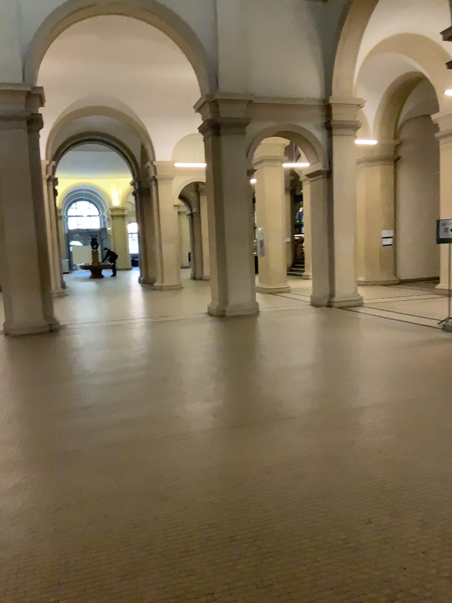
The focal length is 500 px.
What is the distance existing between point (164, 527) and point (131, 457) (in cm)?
98

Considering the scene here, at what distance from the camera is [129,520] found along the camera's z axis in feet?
9.27

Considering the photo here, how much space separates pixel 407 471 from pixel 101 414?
8.76 feet

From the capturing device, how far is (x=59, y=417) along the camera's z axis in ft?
14.9

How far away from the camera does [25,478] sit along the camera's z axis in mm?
3398

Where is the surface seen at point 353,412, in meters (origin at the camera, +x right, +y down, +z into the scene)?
(1.13, 1.03, 4.40)

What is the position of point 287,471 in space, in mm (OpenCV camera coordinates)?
(419, 1186, 3365)

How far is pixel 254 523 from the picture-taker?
9.07 feet

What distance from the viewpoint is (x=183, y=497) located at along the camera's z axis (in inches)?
121

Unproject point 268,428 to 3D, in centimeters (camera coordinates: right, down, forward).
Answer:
(36, 111, 413)

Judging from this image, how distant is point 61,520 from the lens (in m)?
2.85

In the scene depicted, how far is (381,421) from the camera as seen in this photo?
4152mm

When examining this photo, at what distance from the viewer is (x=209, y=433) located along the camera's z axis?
13.4 feet

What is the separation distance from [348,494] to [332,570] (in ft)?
2.35

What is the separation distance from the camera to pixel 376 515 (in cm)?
278
